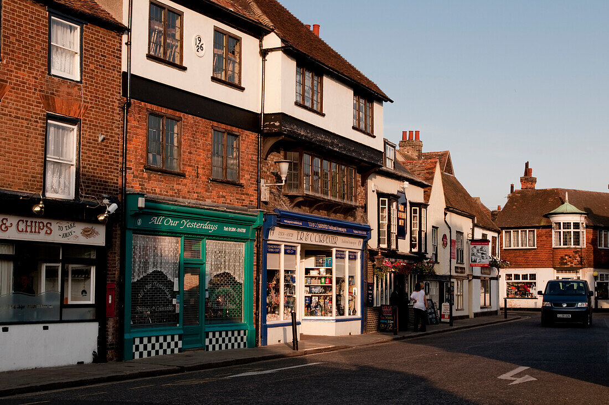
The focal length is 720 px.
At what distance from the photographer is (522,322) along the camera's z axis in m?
39.3

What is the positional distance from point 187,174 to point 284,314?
21.6 ft

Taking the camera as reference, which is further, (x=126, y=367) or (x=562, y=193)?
(x=562, y=193)

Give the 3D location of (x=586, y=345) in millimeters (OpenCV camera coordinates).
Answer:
(8611, 4369, 21906)

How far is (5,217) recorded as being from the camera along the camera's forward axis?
14.6 meters

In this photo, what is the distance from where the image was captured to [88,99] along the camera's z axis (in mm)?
16734

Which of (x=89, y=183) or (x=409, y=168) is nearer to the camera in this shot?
(x=89, y=183)

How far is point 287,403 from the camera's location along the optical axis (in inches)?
421

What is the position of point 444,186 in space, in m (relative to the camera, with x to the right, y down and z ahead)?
(8.45, -0.94, 43.31)

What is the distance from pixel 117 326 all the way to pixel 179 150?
497 centimetres

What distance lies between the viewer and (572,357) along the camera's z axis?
709 inches

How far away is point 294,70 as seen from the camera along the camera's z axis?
2317cm

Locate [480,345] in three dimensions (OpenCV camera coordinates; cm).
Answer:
(535, 435, 2172)

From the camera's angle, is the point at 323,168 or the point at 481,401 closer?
the point at 481,401

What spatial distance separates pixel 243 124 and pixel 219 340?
6.42 m

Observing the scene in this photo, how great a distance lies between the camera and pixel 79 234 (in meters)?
16.2

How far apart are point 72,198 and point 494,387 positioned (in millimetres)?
9913

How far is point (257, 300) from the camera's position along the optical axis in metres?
21.9

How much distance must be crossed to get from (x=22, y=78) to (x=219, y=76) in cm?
665

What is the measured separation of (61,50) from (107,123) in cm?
196

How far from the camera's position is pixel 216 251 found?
2036 cm

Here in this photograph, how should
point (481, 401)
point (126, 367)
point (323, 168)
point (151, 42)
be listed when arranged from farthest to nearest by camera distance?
point (323, 168)
point (151, 42)
point (126, 367)
point (481, 401)

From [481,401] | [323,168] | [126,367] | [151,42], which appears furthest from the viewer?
[323,168]
